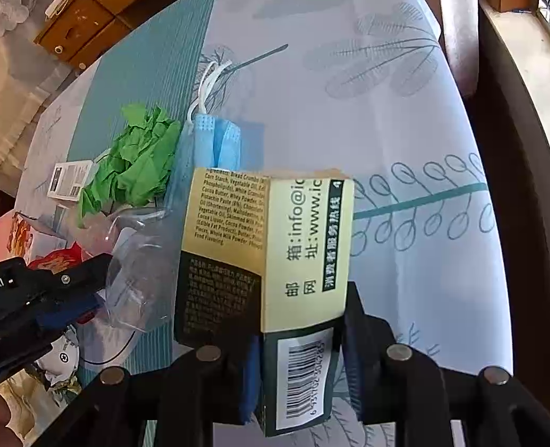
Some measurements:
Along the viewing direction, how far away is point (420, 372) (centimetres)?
6.8 centimetres or so.
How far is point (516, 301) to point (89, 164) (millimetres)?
Roughly 812 millimetres.
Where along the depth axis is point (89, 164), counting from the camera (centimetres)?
About 23.1 centimetres.
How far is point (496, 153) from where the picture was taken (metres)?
That's 0.663 metres.
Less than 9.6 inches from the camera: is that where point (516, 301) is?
No.
